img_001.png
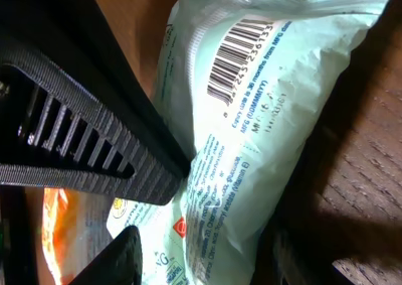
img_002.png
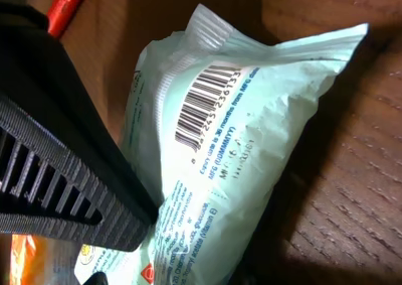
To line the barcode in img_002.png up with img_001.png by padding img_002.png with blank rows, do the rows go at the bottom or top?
bottom
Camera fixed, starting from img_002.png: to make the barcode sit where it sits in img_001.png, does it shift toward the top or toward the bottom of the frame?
toward the top
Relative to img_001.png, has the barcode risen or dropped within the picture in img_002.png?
dropped
